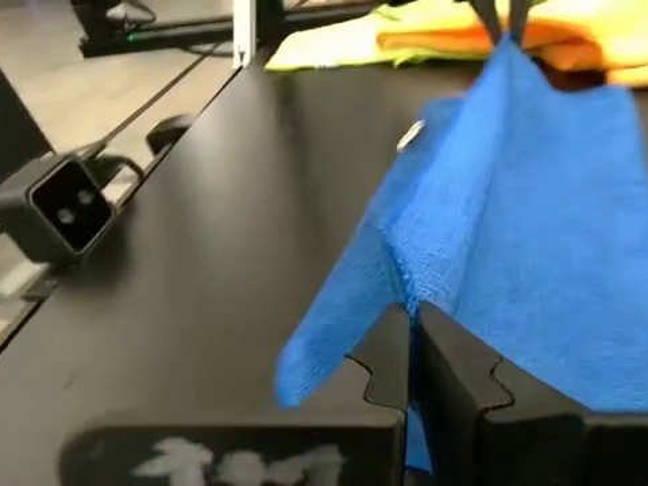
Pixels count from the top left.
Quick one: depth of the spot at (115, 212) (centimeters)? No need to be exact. Roughly 28 cm.
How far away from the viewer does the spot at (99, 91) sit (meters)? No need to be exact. Roughly 3.21 m.
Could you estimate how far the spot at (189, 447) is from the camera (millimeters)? Roughly 36 mm.
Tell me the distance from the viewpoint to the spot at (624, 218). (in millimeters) Roughly 198 mm.
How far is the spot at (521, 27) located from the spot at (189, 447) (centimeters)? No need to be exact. Roughly 35 cm.
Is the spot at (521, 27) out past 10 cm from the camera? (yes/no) Yes.
